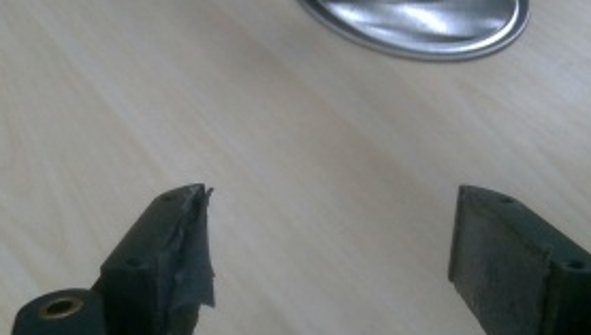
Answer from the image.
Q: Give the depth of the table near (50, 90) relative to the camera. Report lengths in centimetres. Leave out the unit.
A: 20.0
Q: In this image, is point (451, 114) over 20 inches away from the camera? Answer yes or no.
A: No
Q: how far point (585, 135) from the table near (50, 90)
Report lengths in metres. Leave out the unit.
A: 0.246
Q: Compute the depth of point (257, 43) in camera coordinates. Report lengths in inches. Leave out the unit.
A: 9.1
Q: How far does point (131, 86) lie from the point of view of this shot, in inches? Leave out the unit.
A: 8.1
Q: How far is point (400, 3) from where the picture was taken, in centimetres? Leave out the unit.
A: 25.5
